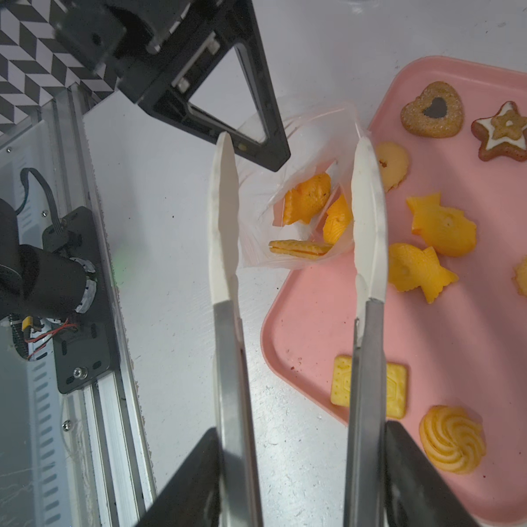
Prompt: With respect to the TCP, which is closer, the yellow rectangular cookie seen at (396, 372) or the pink tray seen at (499, 355)?
Response: the yellow rectangular cookie

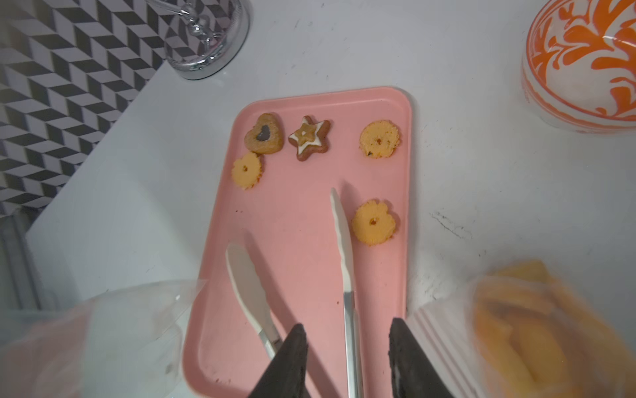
Prompt: With respect to the TCP, which is closer, the pink tray seen at (275, 217) or the brown star cookie seen at (308, 138)?
Response: the pink tray

